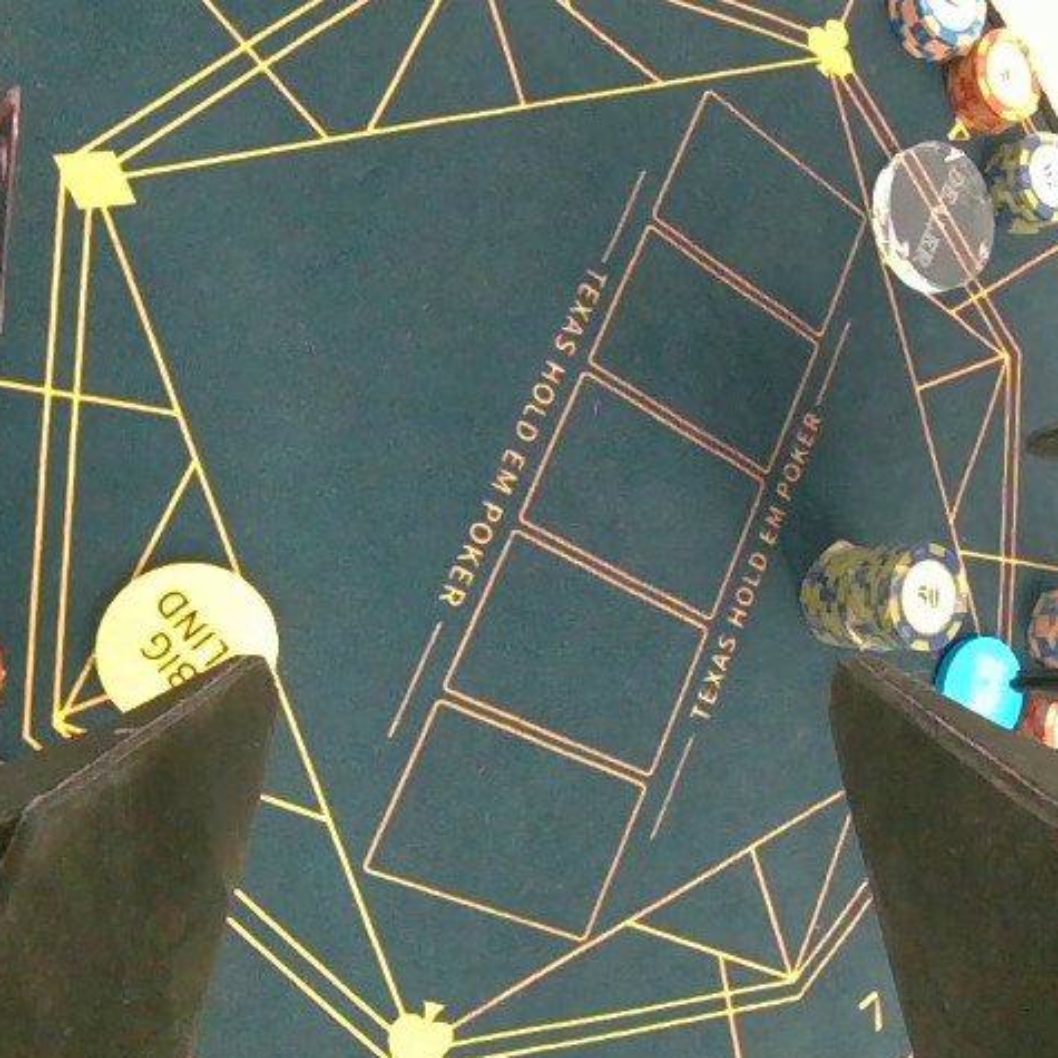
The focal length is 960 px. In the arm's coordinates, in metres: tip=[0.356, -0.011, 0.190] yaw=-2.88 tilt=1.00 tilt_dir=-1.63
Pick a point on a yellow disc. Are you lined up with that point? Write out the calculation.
Yellow disc: at (188, 618)
Spot straight below the gripper: (329, 628)
Gap right in the picture ≈ -0.042 m
Gap up in the picture ≈ 0.004 m
Picture right, in the arm's axes = (cos(yaw), sin(yaw)) = (cos(-2.88), sin(-2.88)) = (-0.966, -0.259)
Picture up, in the arm's axes = (-sin(yaw), cos(yaw)) = (0.259, -0.966)
Move = gap right * picture right + gap up * picture up = -0.042 * (-0.966, -0.259) + 0.004 * (0.259, -0.966) = (0.042, 0.007) m
Target = tip + move = (0.356, -0.011) + (0.042, 0.007) = (0.398, -0.004) m
Length of the move = sqrt(0.042^2 + 0.007^2) = 0.043 m
Lined up (within 0.02 m)? 0.043 >= 0.02, so no
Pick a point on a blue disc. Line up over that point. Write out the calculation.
Blue disc: at (976, 678)
Spot straight below the gripper: (329, 628)
Gap right in the picture ≈ 0.282 m
Gap up in the picture ≈ -0.027 m
Picture right, in the arm's axes = (cos(yaw), sin(yaw)) = (cos(-2.88), sin(-2.88)) = (-0.966, -0.259)
Picture up, in the arm's axes = (-sin(yaw), cos(yaw)) = (0.259, -0.966)
Move = gap right * picture right + gap up * picture up = 0.282 * (-0.966, -0.259) + (-0.027) * (0.259, -0.966) = (-0.279, -0.047) m
Target = tip + move = (0.356, -0.011) + (-0.279, -0.047) = (0.077, -0.058) m
Length of the move = sqrt((-0.279)^2 + (-0.047)^2) = 0.283 m
Lined up to begin with (within 0.02 m)? 0.283 >= 0.02, so no
